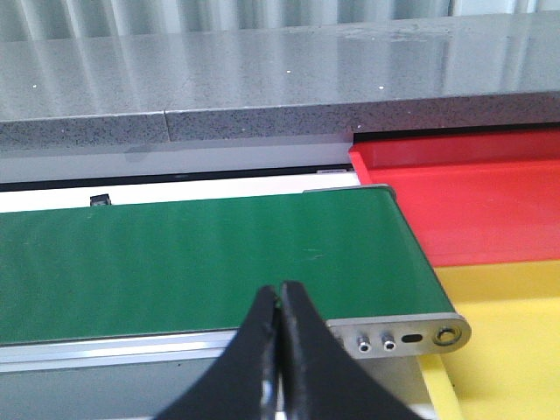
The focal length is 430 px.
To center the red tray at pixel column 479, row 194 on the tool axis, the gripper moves 21.8 cm right and 9.3 cm down.
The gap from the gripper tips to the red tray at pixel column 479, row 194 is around 42.8 cm.
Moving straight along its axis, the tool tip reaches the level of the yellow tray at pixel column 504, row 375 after 12.6 cm.
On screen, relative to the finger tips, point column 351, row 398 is lower.
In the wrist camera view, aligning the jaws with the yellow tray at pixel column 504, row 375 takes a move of 14.3 cm right and 13.4 cm down.
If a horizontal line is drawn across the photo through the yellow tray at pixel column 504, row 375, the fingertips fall above it.
